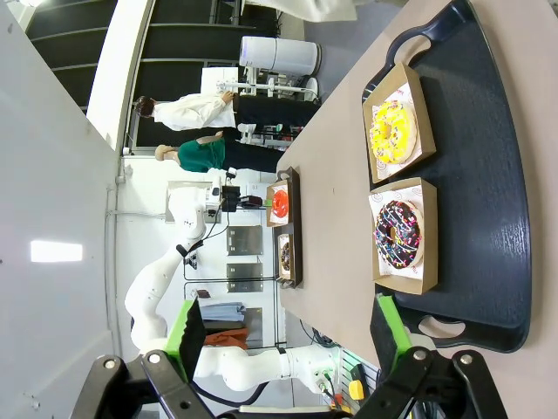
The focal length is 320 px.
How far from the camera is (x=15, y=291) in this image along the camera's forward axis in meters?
1.674

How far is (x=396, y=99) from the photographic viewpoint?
40.5cm

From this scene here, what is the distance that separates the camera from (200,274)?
13.839 ft

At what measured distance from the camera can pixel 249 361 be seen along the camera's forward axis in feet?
3.142

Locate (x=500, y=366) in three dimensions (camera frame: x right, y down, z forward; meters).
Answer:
(0.229, 0.157, 0.251)

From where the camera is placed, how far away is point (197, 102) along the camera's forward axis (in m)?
2.290

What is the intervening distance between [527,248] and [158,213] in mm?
4491

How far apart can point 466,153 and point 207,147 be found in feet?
8.870

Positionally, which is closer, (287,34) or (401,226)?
(401,226)

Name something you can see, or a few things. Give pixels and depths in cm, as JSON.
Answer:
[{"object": "yellow-iced donut", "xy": [391, 131], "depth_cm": 41.5}, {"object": "dark sprinkled donut", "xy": [399, 235], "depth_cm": 40.0}]

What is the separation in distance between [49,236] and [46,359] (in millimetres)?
1088

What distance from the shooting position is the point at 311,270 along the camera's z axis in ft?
2.808

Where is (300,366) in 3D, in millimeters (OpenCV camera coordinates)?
(58, 513, 1005)

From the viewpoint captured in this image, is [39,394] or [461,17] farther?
[39,394]

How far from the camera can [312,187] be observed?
2.810 ft

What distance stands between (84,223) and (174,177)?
1569mm

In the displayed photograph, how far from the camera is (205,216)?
1131mm

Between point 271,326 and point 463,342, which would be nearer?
point 463,342
